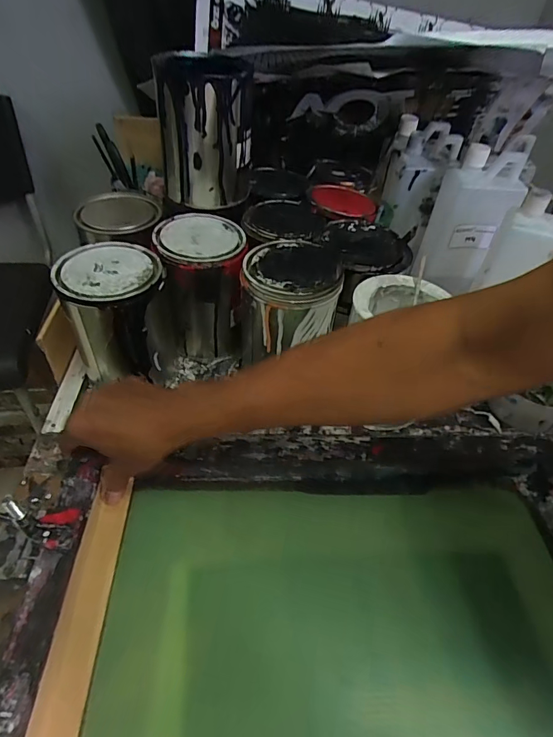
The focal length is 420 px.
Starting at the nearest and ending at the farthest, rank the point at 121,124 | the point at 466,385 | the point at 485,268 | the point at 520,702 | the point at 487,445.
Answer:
the point at 466,385 < the point at 520,702 < the point at 487,445 < the point at 485,268 < the point at 121,124

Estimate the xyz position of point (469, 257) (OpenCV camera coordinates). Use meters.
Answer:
(0.283, -0.163, 0.615)

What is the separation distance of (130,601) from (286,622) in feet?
0.428

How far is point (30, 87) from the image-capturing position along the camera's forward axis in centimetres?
70.6

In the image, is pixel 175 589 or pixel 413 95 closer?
pixel 175 589

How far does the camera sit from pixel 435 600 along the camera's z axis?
363mm

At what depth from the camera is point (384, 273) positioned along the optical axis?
0.466 metres

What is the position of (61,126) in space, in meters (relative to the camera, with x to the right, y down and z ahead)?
(-0.387, -0.436, 0.756)

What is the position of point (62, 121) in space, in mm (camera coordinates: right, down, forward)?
(-383, -441, 751)

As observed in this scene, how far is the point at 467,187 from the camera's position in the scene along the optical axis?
535 millimetres

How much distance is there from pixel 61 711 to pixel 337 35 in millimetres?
806

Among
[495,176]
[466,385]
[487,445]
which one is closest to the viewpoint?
[466,385]

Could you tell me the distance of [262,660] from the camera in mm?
331

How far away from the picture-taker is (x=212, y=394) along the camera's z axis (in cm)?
34.1

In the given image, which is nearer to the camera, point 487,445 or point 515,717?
point 515,717

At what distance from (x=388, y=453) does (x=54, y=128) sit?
800 mm

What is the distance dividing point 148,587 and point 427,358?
29.5 centimetres

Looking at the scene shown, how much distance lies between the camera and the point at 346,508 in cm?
41.6

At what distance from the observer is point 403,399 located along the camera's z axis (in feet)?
1.000

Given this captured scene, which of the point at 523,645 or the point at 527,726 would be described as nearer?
the point at 527,726

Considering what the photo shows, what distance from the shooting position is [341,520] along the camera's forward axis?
40.7cm

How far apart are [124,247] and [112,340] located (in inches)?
4.22

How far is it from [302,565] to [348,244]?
0.344 meters
